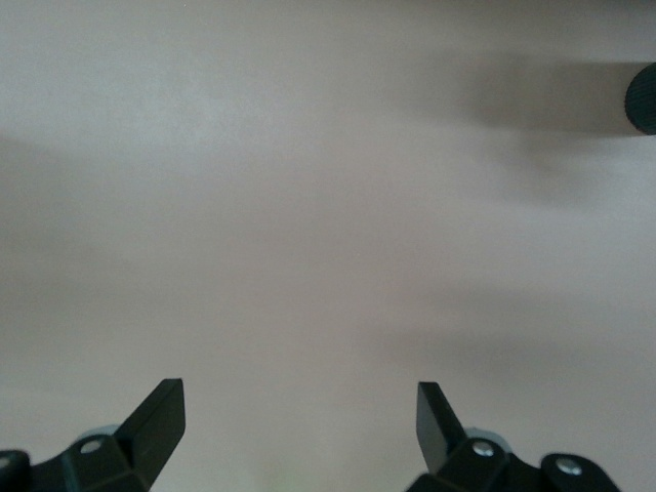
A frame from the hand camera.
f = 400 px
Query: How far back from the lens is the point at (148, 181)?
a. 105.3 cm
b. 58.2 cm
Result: b.
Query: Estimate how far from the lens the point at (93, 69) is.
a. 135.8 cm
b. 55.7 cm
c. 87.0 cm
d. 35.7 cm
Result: b.
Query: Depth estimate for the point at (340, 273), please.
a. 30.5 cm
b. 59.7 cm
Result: b.
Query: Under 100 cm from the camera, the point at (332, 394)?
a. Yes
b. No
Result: a.
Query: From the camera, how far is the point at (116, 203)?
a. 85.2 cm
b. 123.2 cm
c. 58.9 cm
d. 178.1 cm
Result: c.
